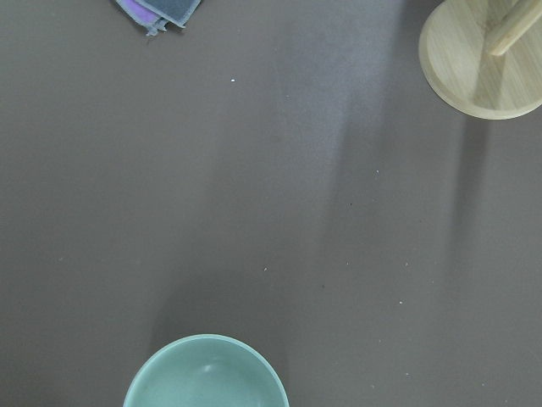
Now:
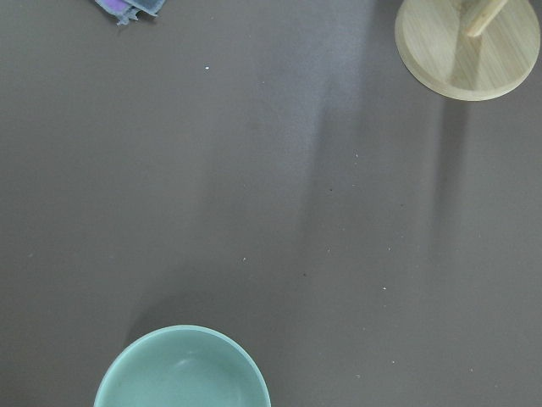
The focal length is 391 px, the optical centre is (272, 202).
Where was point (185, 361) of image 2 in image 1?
[208, 366]
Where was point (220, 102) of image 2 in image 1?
[245, 114]
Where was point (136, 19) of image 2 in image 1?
[165, 30]
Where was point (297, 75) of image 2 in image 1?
[321, 89]
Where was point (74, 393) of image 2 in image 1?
[101, 393]
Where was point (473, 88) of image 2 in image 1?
[495, 107]
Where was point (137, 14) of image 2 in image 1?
[166, 26]
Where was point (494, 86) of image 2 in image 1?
[516, 106]
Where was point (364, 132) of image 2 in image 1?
[385, 148]
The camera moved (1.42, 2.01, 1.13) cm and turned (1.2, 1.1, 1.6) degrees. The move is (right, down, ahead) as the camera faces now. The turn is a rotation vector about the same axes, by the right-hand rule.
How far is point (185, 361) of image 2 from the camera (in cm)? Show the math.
Match in image 1: (208, 366)
Lens distortion: small
Without the rotation = (208, 366) rotated by (-1.2, -1.1, -1.6) degrees = (204, 378)
Disparity in x = 204 − 185 = 19 px
Pixels from centre = 204 − 272 = -68 px
Depth = (focal length × move right − pixels from centre × move ahead) ÷ disparity = (391 × 1.42 − (-68) × 1.13) ÷ 19 = (555.22 − (-76.84)) ÷ 19 = 632.06 ÷ 19 = 33.3 cm
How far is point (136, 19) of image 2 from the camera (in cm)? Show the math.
Match in image 1: (165, 30)
Lens distortion: small
Without the rotation = (165, 30) rotated by (-1.2, -1.1, -1.6) degrees = (153, 42)
Disparity in y = 42 − 19 = 23 px
Pixels from centre = 42 − 202 = -160 px
Depth = (focal length × move down − pixels from centre × move ahead) ÷ disparity = (391 × 2.01 − (-160) × 1.13) ÷ 23 = (785.91 − (-180.8)) ÷ 23 = 966.71 ÷ 23 = 42.0 cm
